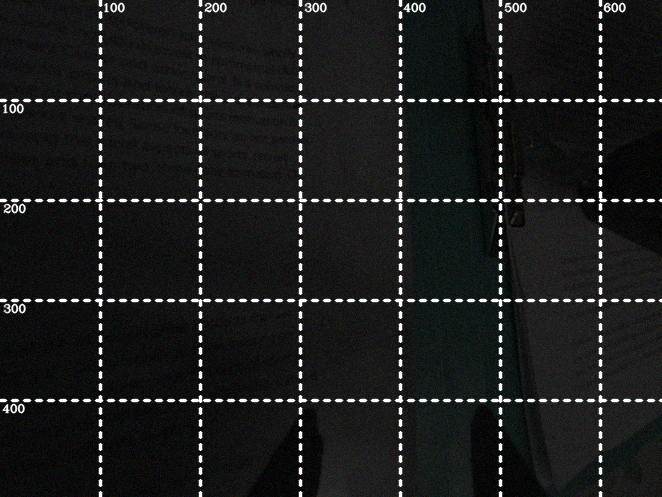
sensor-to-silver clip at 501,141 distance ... 154 mm
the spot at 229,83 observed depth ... 123 mm
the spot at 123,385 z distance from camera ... 112 mm
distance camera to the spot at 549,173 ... 172 mm
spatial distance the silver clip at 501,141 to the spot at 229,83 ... 112 mm
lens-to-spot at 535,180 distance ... 167 mm
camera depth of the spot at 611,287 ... 188 mm
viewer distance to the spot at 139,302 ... 114 mm
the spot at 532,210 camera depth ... 166 mm
